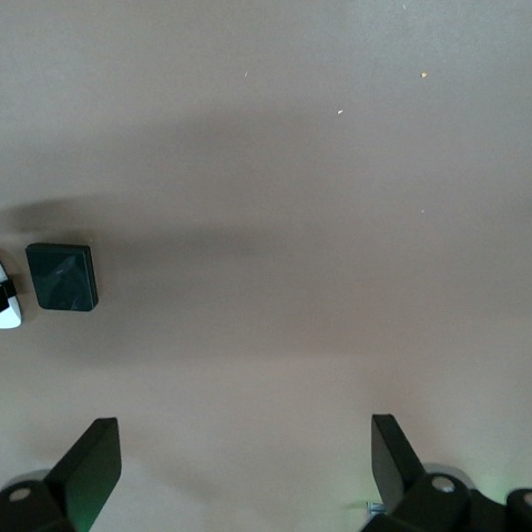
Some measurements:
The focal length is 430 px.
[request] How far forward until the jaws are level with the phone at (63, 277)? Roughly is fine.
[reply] About 35 centimetres
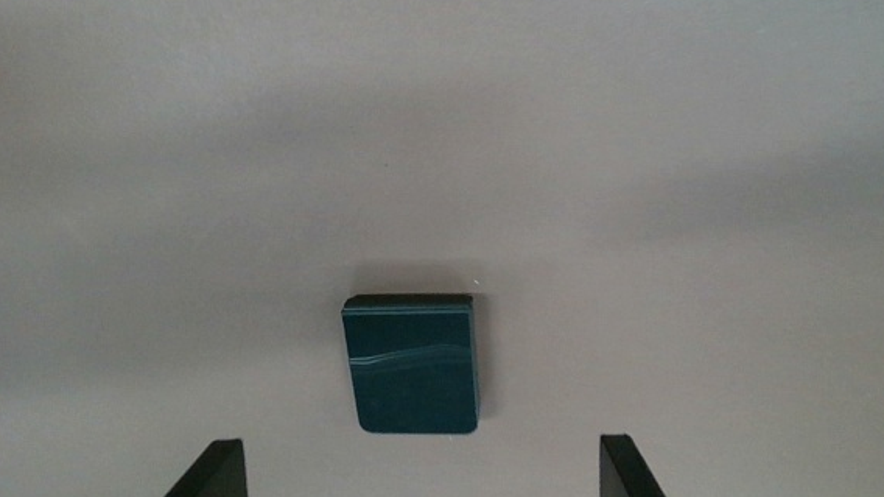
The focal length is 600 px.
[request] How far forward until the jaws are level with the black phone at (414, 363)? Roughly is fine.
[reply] About 16 centimetres
